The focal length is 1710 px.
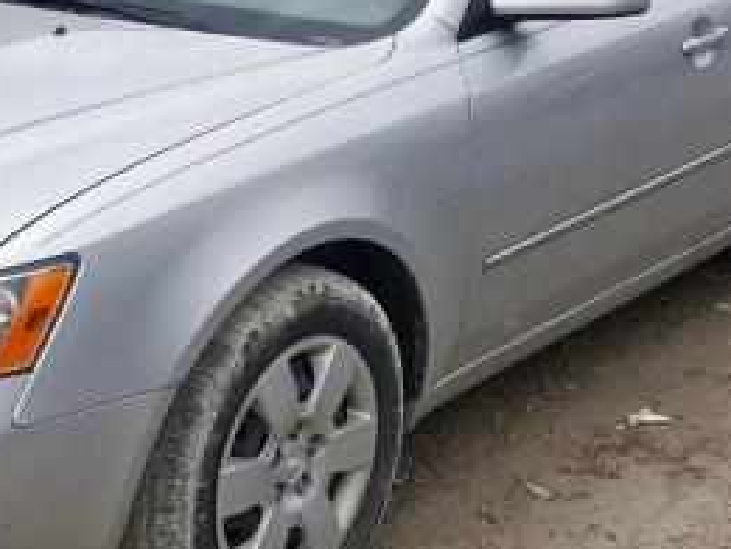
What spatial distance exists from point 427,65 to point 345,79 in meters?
0.22

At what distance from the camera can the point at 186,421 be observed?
116 inches

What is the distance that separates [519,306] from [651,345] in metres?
1.21

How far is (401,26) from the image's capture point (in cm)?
347

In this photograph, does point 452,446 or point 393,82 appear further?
point 452,446

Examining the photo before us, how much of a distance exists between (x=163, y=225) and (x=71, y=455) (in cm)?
41

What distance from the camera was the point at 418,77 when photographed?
3411 mm

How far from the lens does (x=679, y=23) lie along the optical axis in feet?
13.7

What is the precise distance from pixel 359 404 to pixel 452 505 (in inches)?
25.5

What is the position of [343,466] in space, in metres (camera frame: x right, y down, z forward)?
(-0.05, 0.37, 3.36)

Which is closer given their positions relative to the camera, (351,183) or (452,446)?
(351,183)

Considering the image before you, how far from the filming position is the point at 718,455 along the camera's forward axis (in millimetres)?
4297

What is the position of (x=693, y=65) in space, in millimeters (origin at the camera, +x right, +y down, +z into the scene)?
(796, -512, 4246)

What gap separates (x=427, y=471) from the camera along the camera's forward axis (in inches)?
161

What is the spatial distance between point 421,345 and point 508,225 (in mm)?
329

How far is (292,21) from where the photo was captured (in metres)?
3.52

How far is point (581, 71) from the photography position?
382 cm

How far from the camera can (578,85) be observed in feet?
12.5

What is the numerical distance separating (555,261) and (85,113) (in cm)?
130

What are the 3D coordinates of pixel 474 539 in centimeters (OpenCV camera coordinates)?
(23, 57, 380)
